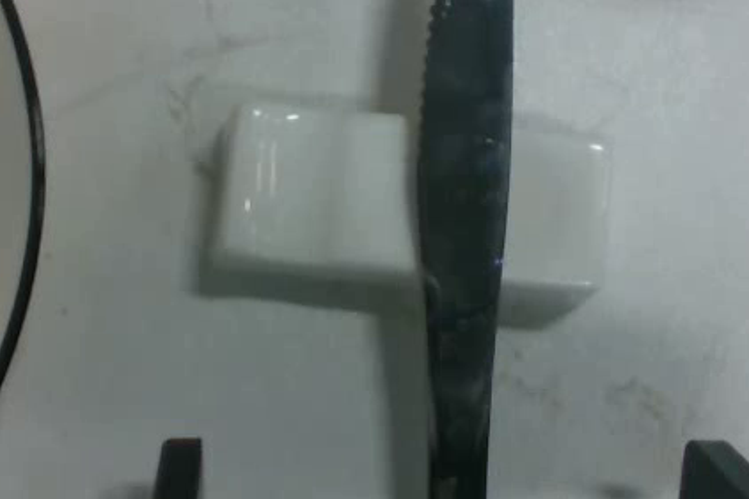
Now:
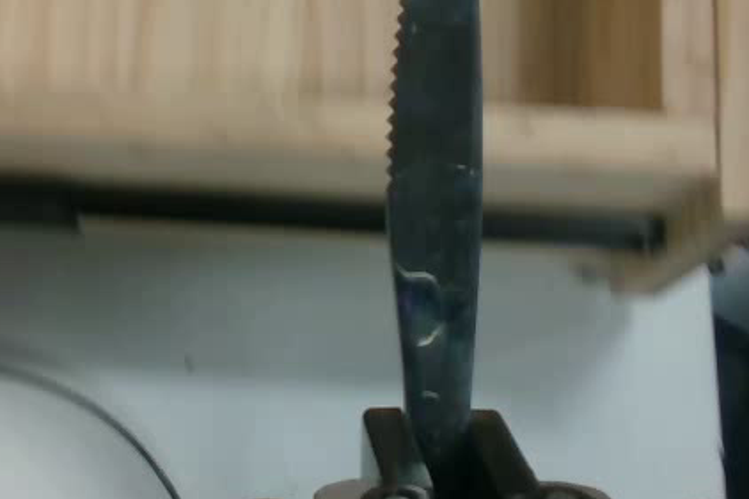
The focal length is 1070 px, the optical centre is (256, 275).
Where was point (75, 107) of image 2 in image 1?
out of view
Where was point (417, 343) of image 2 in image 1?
moved
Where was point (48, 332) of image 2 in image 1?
out of view
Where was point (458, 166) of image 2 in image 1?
moved
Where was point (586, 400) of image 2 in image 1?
out of view
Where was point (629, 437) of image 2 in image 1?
out of view
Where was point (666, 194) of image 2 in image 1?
out of view
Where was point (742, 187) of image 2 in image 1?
out of view
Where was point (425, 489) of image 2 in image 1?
on the gripper
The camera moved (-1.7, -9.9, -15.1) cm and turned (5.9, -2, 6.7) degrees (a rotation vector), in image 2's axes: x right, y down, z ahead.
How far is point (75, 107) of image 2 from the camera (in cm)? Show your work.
Match in image 1: out of view, so can't triangulate
Depth ≈ 29.4 cm
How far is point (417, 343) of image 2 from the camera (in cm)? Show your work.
Match in image 1: it moved, so can't triangulate
Depth ≈ 17.1 cm
